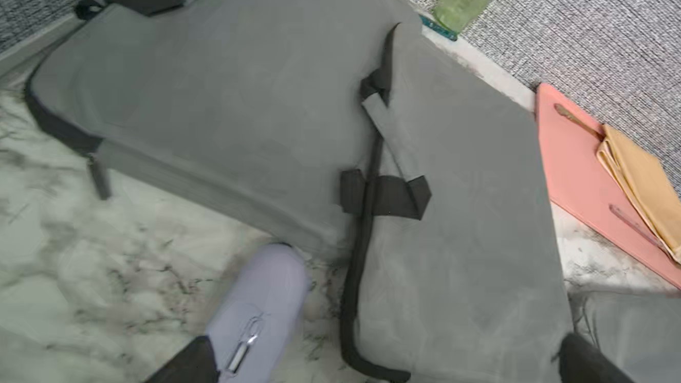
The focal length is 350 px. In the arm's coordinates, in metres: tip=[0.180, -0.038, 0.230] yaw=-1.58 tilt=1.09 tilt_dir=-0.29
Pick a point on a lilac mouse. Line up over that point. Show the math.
Lilac mouse: at (257, 322)
Spot straight below the gripper: (249, 368)
Error right in the picture ≈ 0.001 m
Error up in the picture ≈ 0.026 m
Picture right, in the arm's axes = (cos(yaw), sin(yaw)) = (cos(-1.58), sin(-1.58)) = (-0.009, -1.000)
Picture up, in the arm's axes = (-sin(yaw), cos(yaw)) = (1.000, -0.009)
Move = error right · picture right + error up · picture up = 0.001 · (-0.009, -1.000) + 0.026 · (1.000, -0.009) = (0.026, -0.001) m
New position = tip + move = (0.180, -0.038) + (0.026, -0.001) = (0.206, -0.039) m
Length of the move = √(0.026² + (-0.001)²) = 0.026 m
Lined up to begin with (within 0.02 m)? 0.026 ≥ 0.02, so no
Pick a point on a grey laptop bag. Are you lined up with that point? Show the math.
Grey laptop bag: at (452, 242)
Spot straight below the gripper: (249, 368)
Error right in the picture ≈ 0.172 m
Error up in the picture ≈ 0.102 m
Picture right, in the arm's axes = (cos(yaw), sin(yaw)) = (cos(-1.58), sin(-1.58)) = (-0.009, -1.000)
Picture up, in the arm's axes = (-sin(yaw), cos(yaw)) = (1.000, -0.009)
Move = error right · picture right + error up · picture up = 0.172 · (-0.009, -1.000) + 0.102 · (1.000, -0.009) = (0.100, -0.173) m
New position = tip + move = (0.180, -0.038) + (0.100, -0.173) = (0.280, -0.211) m
Length of the move = √(0.100² + (-0.173)²) = 0.200 m
Lined up (within 0.02 m)? 0.200 ≥ 0.02, so no
